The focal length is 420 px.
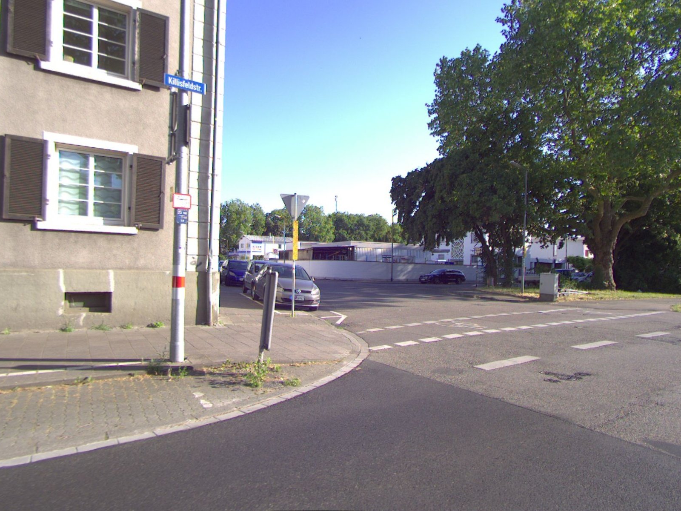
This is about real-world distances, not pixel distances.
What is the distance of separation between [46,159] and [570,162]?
2374cm

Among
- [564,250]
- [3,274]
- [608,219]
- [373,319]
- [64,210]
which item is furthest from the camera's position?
[564,250]

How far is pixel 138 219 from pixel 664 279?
35.3m

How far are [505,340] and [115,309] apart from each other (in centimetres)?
766

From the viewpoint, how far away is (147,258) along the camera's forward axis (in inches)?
333

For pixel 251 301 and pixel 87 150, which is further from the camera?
pixel 251 301

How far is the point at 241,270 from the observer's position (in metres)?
23.8

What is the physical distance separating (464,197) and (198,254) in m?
18.4

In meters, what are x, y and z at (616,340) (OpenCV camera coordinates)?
(5.48, 1.63, 8.61)

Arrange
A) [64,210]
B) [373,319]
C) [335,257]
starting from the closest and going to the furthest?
[64,210], [373,319], [335,257]

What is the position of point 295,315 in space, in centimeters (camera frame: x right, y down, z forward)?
(-119, 150, 1084)

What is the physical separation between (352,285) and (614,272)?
77.5 ft

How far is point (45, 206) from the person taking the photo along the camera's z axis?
24.5 feet

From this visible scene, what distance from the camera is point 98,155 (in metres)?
8.18

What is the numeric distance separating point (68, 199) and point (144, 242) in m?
1.58

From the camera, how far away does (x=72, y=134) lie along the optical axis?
7719 mm

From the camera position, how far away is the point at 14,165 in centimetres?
719

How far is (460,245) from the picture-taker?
5892 centimetres

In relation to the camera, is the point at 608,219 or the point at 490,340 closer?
the point at 490,340

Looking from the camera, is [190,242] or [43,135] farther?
[190,242]

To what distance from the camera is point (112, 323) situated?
8079 millimetres

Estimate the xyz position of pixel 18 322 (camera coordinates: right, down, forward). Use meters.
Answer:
(-5.77, 1.15, 7.21)

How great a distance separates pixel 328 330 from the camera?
9.35 metres
